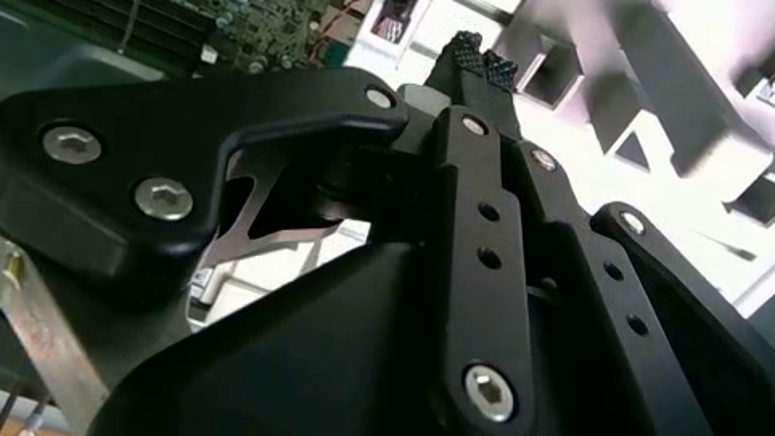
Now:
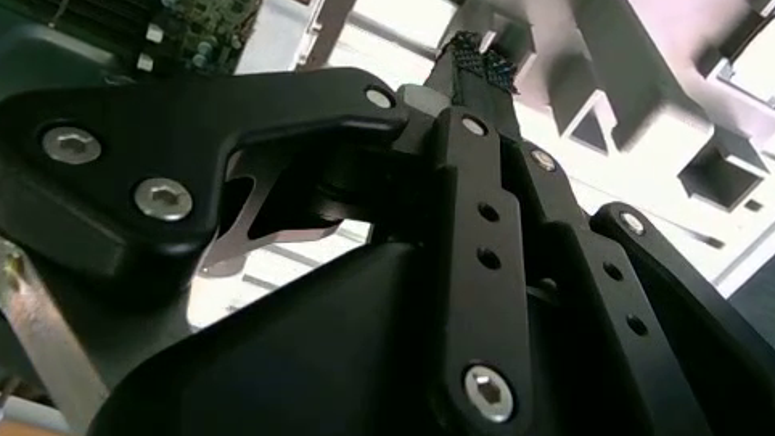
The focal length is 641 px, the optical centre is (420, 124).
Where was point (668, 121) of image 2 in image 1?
[730, 147]
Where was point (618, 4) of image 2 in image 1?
[662, 25]
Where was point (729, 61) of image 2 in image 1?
[769, 81]
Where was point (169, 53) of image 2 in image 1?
[220, 72]
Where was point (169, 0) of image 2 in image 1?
[223, 22]
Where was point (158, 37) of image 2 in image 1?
[212, 58]
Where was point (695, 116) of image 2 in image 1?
[751, 139]
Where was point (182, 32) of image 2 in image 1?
[234, 53]
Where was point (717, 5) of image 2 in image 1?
[759, 27]
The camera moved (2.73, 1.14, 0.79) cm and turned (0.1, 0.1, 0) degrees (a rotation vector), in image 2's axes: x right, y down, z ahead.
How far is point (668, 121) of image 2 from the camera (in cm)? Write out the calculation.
In image 1: (730, 147)
Lens distortion: small
Without the rotation = (730, 147) rotated by (-0.1, -0.1, 0) degrees = (729, 148)
Disparity in x = 729 - 668 = 61 px
Pixels from centre = 729 - 420 = 309 px
Depth = (focal length * move right - pixels from centre * move ahead) / disparity = (641 * 2.73 - 309 * 0.79) / 61 = (1749.93 - 244.11) / 61 = 1505.82 / 61 = 24.7 cm
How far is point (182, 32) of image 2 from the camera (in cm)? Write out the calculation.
In image 1: (234, 53)
Lens distortion: small
Without the rotation = (234, 53) rotated by (-0.1, -0.1, 0) degrees = (233, 54)
Disparity in x = 233 - 182 = 51 px
Pixels from centre = 233 - 420 = -187 px
Depth = (focal length * move right - pixels from centre * move ahead) / disparity = (641 * 2.73 - (-187) * 0.79) / 51 = (1749.93 - (-147.73)) / 51 = 1897.66 / 51 = 37.2 cm
